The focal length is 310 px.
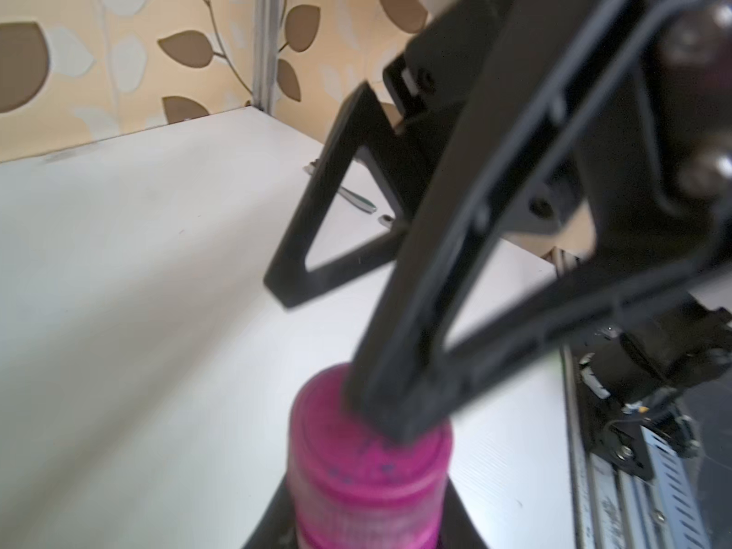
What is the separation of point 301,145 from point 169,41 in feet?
0.810

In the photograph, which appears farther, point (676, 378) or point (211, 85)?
point (211, 85)

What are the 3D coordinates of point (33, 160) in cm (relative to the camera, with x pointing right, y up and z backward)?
(-40.9, 13.1, -37.5)

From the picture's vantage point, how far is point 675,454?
0.346 metres

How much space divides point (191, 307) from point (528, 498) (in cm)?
35.0

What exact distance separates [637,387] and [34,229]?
651mm

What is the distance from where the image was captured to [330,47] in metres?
0.616

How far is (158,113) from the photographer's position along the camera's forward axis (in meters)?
0.523

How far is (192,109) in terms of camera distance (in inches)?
22.63

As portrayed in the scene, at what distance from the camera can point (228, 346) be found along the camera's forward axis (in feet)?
0.932

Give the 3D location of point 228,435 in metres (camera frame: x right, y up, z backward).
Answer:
(-0.106, -0.116, -0.236)

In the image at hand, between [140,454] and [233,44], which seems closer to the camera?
[140,454]

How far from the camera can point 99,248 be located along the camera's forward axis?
0.318m

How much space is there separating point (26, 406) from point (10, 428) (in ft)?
0.045

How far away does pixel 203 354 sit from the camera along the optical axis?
0.895 feet

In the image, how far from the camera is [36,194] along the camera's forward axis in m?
0.341

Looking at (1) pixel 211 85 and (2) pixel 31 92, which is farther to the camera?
(1) pixel 211 85
